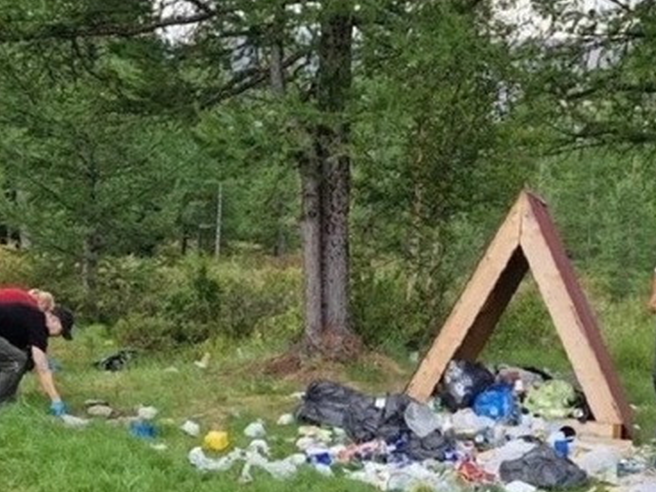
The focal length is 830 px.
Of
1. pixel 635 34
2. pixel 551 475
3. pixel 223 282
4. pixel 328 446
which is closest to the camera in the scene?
pixel 551 475

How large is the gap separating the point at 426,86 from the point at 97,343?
20.2ft

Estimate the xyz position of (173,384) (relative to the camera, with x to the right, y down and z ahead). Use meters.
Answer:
(-1.47, 1.33, 7.92)

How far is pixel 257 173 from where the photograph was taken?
7820 mm

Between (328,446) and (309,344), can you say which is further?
(309,344)

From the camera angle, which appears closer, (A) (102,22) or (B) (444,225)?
(A) (102,22)

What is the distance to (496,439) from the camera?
19.1ft

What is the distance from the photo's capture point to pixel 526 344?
389 inches

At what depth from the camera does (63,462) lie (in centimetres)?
486

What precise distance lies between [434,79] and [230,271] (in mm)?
8315

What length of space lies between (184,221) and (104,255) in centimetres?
901

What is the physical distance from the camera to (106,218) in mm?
14644

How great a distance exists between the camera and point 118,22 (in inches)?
311

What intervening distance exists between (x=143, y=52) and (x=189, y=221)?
20.1m

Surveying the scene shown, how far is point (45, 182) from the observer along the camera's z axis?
48.5ft

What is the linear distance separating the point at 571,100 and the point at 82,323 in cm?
945

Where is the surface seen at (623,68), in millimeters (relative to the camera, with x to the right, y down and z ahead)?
(2579, -1532, 7319)

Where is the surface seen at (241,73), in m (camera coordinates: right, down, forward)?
(-0.84, -1.68, 8.57)

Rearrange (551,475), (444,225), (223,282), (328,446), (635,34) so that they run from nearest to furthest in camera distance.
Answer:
(551,475) → (328,446) → (635,34) → (444,225) → (223,282)

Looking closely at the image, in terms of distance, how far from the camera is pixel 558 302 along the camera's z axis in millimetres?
6118

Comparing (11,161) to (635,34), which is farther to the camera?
(11,161)

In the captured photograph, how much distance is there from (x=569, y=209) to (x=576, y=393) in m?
25.4

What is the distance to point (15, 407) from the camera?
20.4ft
